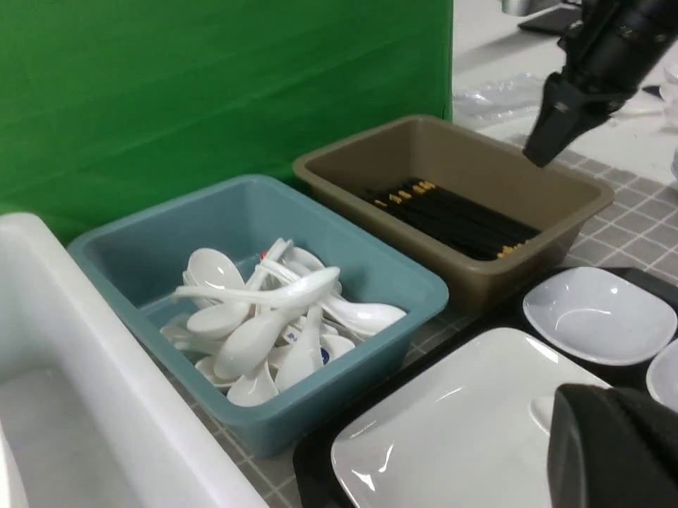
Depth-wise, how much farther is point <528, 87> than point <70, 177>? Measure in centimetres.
59.4 centimetres.
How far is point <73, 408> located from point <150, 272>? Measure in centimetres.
roughly 16.7 centimetres
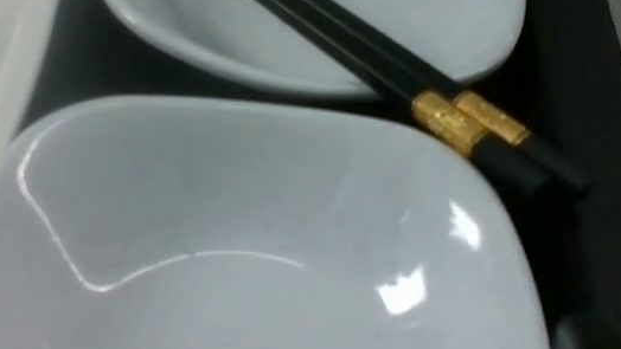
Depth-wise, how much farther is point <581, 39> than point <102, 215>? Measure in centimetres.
6.3 centimetres.
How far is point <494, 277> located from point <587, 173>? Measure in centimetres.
roughly 3.8 centimetres
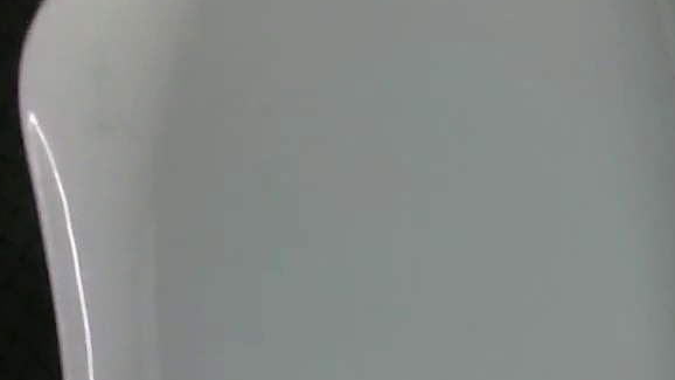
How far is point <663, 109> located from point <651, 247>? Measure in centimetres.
roughly 2.4 centimetres
